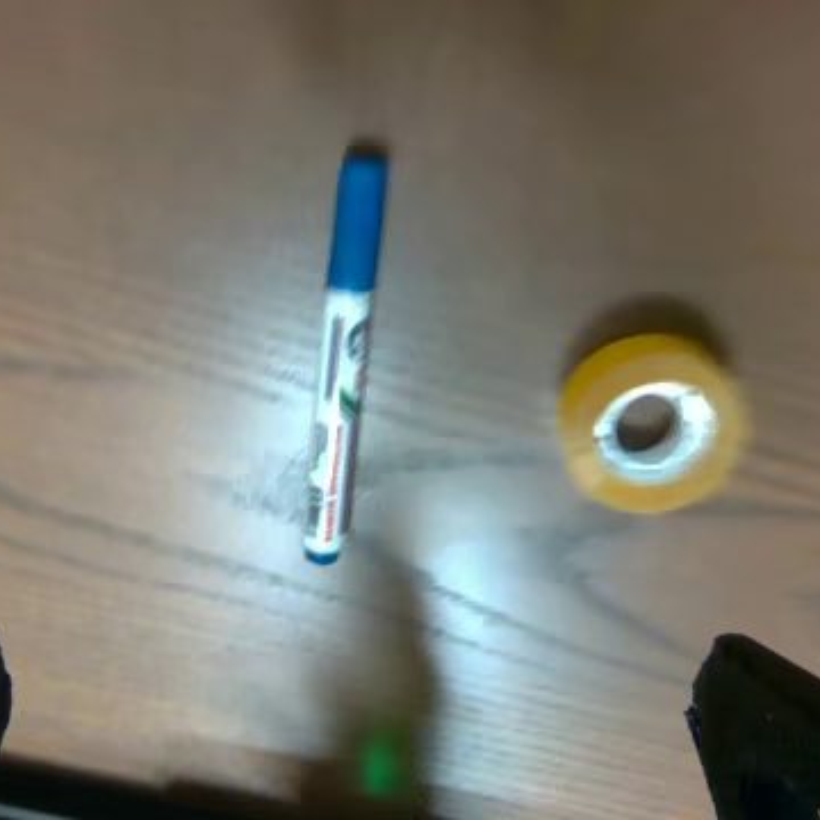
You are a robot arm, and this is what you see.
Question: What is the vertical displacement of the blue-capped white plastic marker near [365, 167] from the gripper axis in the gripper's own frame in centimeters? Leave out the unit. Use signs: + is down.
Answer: -4.0

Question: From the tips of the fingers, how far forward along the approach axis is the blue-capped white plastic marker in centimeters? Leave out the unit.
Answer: 16.0

